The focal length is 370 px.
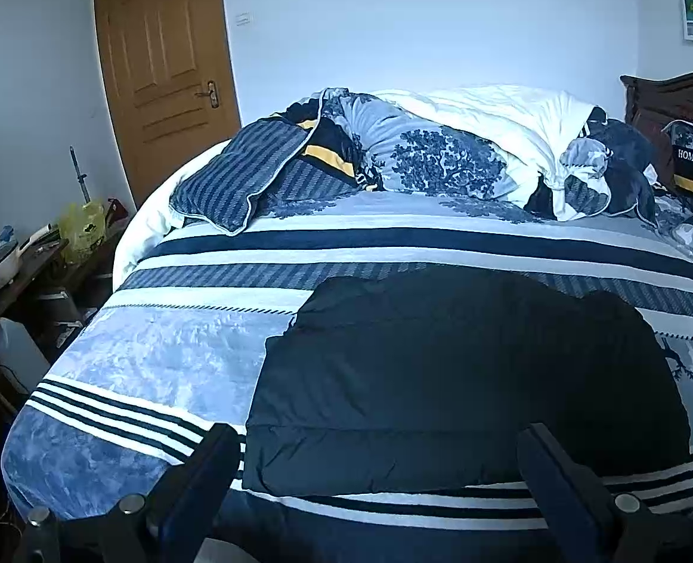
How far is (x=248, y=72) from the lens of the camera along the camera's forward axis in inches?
73.64

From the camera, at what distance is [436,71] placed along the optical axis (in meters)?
1.754

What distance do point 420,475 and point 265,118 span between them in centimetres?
115.9

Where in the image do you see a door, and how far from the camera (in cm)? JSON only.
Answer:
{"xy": [167, 59], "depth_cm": 182.1}

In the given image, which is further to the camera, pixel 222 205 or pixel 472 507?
pixel 222 205

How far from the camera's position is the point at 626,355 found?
332 millimetres

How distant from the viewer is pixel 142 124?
2.074 m

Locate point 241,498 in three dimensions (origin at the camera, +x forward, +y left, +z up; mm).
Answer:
(336, 120, -230)

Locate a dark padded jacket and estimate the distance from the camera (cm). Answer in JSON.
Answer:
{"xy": [464, 374], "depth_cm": 33.6}

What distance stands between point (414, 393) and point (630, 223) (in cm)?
92.9

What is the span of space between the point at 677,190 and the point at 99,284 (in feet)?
8.574

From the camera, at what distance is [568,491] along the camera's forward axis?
7.0cm

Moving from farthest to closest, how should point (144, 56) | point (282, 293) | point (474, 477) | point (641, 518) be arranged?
point (144, 56), point (282, 293), point (474, 477), point (641, 518)

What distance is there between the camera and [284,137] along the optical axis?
105.8 cm

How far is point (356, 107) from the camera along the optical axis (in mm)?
1080

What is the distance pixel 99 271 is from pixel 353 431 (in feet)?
5.799

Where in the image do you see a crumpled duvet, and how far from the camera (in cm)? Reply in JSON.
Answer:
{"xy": [464, 149], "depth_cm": 94.4}

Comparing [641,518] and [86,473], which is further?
[86,473]

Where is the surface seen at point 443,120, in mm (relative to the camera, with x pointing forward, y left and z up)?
(983, -273, 484)

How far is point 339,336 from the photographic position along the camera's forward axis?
0.409m
